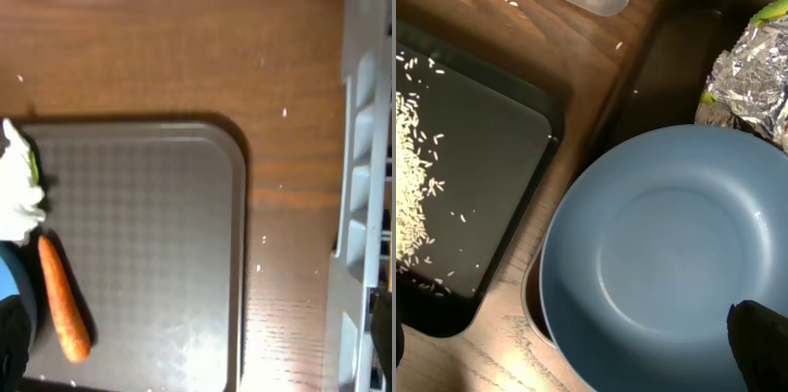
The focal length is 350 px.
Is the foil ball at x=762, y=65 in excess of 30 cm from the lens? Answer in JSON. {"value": false}
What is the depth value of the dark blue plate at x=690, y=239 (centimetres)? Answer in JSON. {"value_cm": 28.5}
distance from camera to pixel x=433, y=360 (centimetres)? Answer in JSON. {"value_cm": 27.9}
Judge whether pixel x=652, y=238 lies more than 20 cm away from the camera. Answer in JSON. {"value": true}
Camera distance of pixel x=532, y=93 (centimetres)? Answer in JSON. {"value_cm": 26.4}
